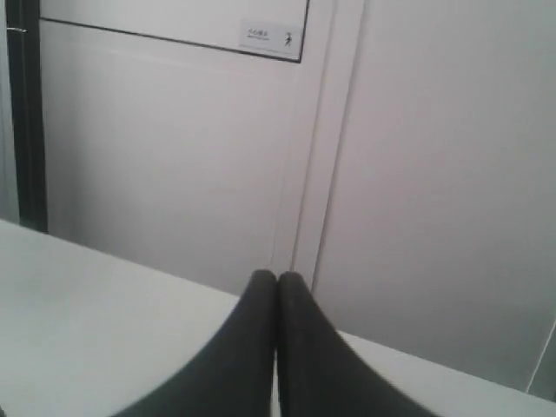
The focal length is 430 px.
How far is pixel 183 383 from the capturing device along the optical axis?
2.59 inches

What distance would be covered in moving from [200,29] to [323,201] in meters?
0.542

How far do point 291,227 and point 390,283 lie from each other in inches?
11.52

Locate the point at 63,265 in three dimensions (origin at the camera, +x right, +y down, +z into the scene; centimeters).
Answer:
(-36.1, 12.8, 73.2)

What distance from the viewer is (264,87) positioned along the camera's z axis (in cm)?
108.7

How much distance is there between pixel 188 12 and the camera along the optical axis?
109.9cm

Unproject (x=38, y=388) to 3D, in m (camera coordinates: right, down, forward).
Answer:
(-0.265, 0.222, 0.481)

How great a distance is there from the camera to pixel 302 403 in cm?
6.1

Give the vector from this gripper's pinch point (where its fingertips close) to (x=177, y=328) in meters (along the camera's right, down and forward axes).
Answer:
(-0.141, 0.166, 0.494)

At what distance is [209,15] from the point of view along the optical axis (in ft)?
3.555

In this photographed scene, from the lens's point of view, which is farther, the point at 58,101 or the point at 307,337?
the point at 58,101

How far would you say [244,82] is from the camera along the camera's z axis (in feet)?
3.617

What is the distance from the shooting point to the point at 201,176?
1.215m

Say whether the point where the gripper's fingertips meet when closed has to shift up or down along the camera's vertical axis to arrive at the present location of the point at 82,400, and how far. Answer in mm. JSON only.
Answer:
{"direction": "down", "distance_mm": 200}

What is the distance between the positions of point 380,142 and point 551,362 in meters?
0.650

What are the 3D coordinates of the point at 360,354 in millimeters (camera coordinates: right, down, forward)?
(121, 237, 619)

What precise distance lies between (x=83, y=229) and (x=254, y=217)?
61.7 centimetres

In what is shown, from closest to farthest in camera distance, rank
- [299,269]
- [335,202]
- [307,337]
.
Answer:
1. [307,337]
2. [335,202]
3. [299,269]

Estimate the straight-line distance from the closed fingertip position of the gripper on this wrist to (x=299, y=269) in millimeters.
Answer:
1081

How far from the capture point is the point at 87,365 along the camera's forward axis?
1.724 ft

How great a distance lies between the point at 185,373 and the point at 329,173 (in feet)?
3.374

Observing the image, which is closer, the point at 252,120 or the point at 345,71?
the point at 345,71

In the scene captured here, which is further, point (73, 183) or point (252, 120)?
point (73, 183)

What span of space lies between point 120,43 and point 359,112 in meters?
0.687

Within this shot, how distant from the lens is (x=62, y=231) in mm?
1450

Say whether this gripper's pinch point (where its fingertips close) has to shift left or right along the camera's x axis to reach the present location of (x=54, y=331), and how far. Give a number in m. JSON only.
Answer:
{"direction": "left", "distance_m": 0.294}

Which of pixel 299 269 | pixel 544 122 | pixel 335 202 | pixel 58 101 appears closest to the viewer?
pixel 544 122
